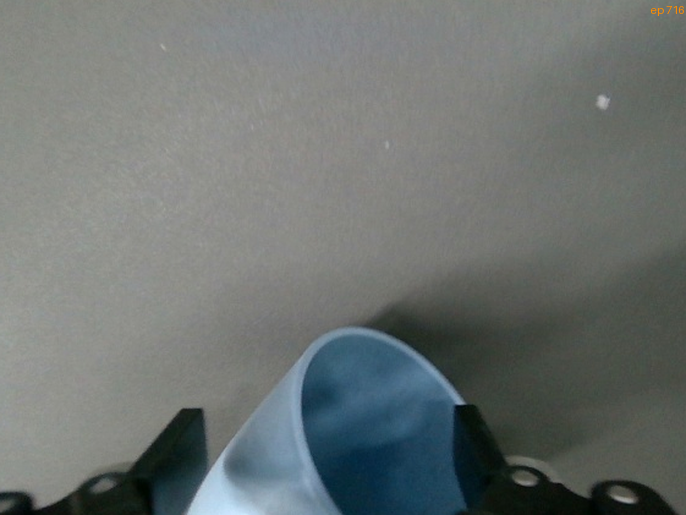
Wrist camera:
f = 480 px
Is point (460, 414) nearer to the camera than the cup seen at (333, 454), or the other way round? point (460, 414)
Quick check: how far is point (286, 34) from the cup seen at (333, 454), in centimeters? 14.8
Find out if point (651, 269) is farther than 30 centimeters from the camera No
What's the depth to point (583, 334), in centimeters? 15.5
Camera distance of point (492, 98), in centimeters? 14.2
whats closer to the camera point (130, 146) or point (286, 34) point (286, 34)
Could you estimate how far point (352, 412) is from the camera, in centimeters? 17.4
